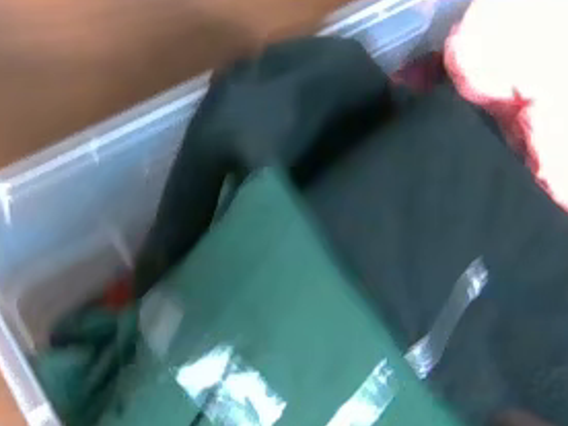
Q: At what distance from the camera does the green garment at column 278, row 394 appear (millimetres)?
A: Around 255 millimetres.
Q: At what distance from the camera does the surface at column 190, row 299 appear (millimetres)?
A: Around 263 millimetres.
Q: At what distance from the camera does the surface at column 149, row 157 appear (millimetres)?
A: Around 311 millimetres.
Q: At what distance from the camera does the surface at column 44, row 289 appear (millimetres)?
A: Around 369 millimetres.
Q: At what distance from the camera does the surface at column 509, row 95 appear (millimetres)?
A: Around 356 millimetres.
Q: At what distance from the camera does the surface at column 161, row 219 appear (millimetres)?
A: Around 297 millimetres.
